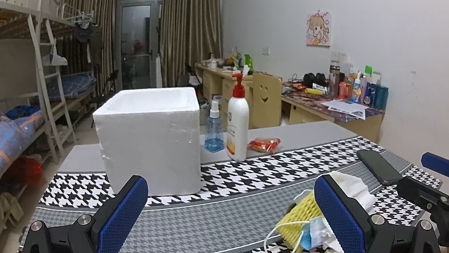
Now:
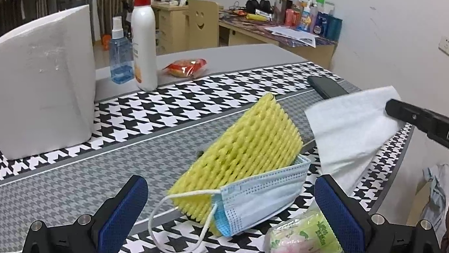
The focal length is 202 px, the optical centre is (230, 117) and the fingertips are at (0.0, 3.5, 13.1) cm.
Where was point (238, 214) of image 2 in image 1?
[316, 235]
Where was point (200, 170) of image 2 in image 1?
[296, 212]
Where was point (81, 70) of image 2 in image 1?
[199, 143]
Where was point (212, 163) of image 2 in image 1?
[302, 208]
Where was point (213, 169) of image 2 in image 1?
[303, 212]
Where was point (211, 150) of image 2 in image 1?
[299, 201]
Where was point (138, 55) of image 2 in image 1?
[234, 135]
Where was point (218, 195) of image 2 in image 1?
[307, 224]
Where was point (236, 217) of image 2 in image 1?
[315, 237]
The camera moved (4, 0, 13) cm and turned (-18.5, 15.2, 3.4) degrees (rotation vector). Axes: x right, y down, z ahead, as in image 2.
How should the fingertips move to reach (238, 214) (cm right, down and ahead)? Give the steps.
In image 1: (316, 235)
Lens distortion: too large to triangulate
Depth ≈ 13.5 cm
Right of the camera ≈ 0.6 cm
Down from the camera ≈ 7.1 cm
From the fingertips = (right, down, depth) - fingertips = (0.6, 7.1, 13.5) - (0.0, 3.5, 13.1) = (0.6, 3.6, 0.4) cm
Would closing now pinch that exact spot? no
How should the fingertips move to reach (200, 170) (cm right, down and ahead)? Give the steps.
In image 1: (296, 212)
Lens distortion: too large to triangulate
Depth ≈ 13.6 cm
Right of the camera ≈ -2.1 cm
Down from the camera ≈ 3.7 cm
From the fingertips = (right, down, depth) - fingertips = (-2.1, 3.7, 13.6) - (0.0, 3.5, 13.1) = (-2.1, 0.2, 0.5) cm
Would closing now pinch that exact spot? maybe
